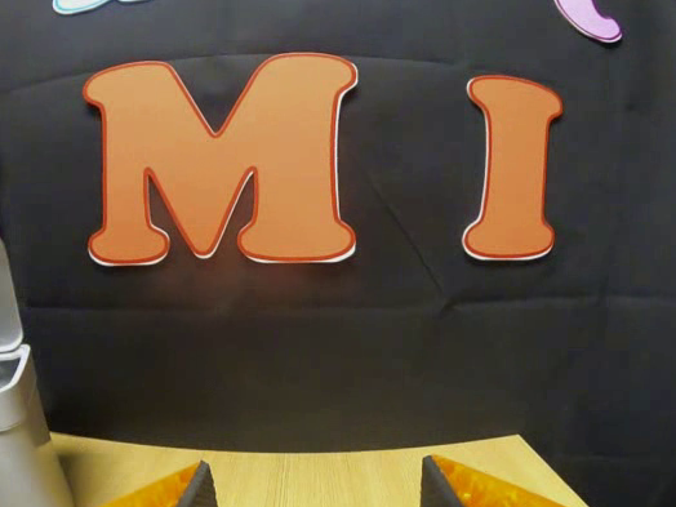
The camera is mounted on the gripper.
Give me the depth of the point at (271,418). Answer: around 59 centimeters
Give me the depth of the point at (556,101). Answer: around 56 centimeters
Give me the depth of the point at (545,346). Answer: around 62 centimeters
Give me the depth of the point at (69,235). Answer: around 50 centimeters
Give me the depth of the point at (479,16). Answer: around 52 centimeters
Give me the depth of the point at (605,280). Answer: around 62 centimeters
